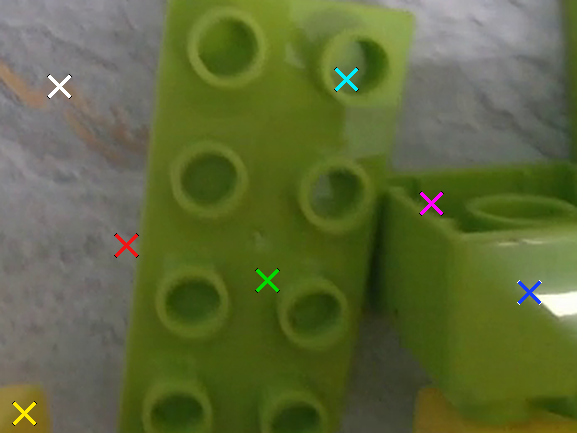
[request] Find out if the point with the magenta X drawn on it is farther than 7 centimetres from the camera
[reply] Yes
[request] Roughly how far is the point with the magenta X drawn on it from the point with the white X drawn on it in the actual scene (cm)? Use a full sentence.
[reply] The direct distance between the point with the magenta X drawn on it and the point with the white X drawn on it works out to 5.3 centimetres.
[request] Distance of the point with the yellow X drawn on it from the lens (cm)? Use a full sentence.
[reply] Looking through the camera, the point with the yellow X drawn on it is about 8.2 centimetres away.
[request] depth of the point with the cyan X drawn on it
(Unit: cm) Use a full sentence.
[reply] The point with the cyan X drawn on it lies at roughly 8.3 centimetres from the camera.
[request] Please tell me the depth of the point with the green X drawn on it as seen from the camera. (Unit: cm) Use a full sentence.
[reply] Along the camera's viewing axis, the point with the green X drawn on it is 8.6 centimetres out.
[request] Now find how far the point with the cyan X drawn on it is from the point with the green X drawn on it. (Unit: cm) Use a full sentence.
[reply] The point with the cyan X drawn on it lies at a distance from the point with the green X drawn on it of about 2.8 centimetres.
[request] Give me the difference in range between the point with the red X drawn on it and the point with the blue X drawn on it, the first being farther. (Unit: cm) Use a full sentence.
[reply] The difference in camera distance, the point with the red X drawn on it minus the point with the blue X drawn on it, is 2.2 centimetres.
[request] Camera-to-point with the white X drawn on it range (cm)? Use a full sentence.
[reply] Relative to the camera, the point with the white X drawn on it sits at a depth of 8.6 centimetres.
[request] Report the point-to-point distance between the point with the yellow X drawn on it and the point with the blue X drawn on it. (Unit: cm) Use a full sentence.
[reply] The actual distance between the point with the yellow X drawn on it and the point with the blue X drawn on it is close to 6.2 centimetres.
